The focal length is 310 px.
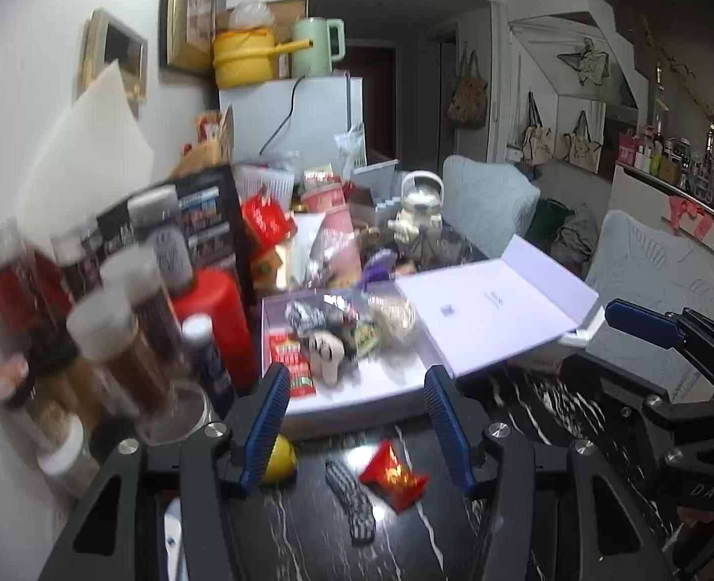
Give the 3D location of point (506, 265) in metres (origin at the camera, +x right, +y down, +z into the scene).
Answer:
(0.281, -0.046, 0.530)

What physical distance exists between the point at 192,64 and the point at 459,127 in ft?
7.355

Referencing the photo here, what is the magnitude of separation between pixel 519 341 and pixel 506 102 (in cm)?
197.4

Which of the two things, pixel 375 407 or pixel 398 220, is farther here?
pixel 398 220

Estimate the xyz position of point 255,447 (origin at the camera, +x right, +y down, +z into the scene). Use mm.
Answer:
(-28, 44, 75)

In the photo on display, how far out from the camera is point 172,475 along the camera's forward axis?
6.1cm

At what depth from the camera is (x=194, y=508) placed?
0.157ft

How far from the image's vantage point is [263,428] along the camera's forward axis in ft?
0.275

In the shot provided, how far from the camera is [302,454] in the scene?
0.315 m

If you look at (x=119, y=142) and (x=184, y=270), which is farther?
(x=119, y=142)

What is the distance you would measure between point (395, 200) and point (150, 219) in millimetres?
626

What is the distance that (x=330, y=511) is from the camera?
0.841 ft

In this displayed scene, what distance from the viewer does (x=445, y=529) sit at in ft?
0.762

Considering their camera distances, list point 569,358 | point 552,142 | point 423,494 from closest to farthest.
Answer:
point 569,358 → point 423,494 → point 552,142

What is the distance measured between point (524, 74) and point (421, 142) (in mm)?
1816

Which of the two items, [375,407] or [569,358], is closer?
[569,358]

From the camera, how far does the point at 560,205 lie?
1.935 m

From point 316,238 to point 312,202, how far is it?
7.8cm

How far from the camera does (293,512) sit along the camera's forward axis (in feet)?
0.830

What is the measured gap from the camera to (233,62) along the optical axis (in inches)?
29.34

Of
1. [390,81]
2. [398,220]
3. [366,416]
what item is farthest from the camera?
[390,81]

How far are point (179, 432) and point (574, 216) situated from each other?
2394mm

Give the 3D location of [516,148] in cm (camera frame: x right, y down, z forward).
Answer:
(110.8, -97.8, 176.3)
